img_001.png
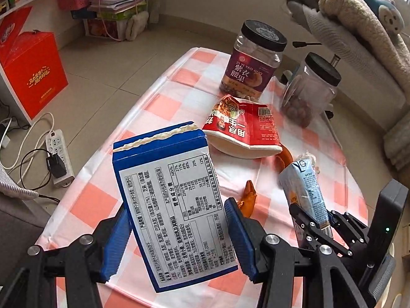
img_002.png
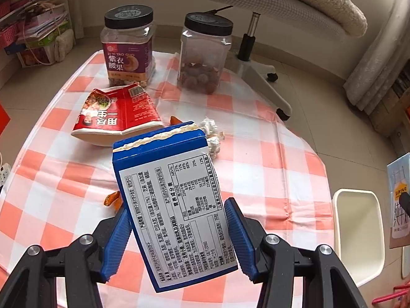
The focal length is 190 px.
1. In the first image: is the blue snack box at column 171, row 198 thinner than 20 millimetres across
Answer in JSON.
{"value": false}
